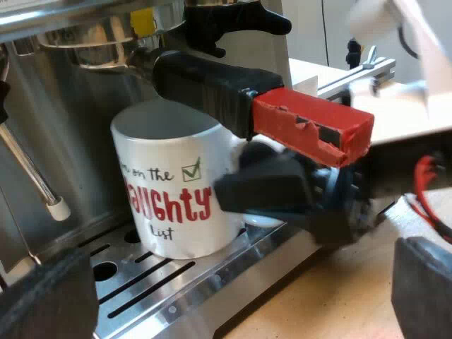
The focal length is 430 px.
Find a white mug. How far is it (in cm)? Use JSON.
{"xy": [174, 150], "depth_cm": 26.9}
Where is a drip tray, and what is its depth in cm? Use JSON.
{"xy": [152, 296], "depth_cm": 27.8}
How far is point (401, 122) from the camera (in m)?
0.221
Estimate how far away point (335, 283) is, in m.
0.344
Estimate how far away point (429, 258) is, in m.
0.099
